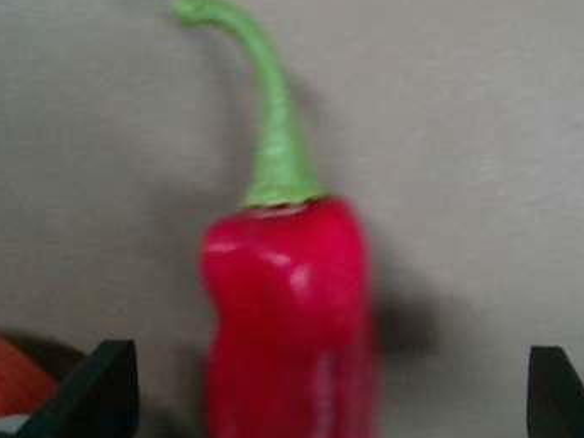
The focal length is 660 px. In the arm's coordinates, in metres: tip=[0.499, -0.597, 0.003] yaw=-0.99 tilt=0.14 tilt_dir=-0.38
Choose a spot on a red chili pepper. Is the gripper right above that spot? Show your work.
Red chili pepper: pixel (291, 369)
Where the gripper would land: (335, 383)
Error right in the image ≈ -0.010 m
Error up in the image ≈ 0.017 m
Image right, in the arm's axes = (cos(yaw), sin(yaw)) = (cos(-0.99), sin(-0.99)) = (0.549, -0.836)
Image up, in the arm's axes = (-sin(yaw), cos(yaw)) = (0.836, 0.549)
Move = error right × image right + error up × image up = -0.010 × (0.549, -0.836) + 0.017 × (0.836, 0.549) = (0.009, 0.018) m
Target = tip + move = (0.499, -0.597) + (0.009, 0.018) = (0.508, -0.579) m
Length of the move = √(0.009² + 0.018²) = 0.02012 m
Lined up (within 0.02 m)? 0.02012 ≥ 0.02, so no
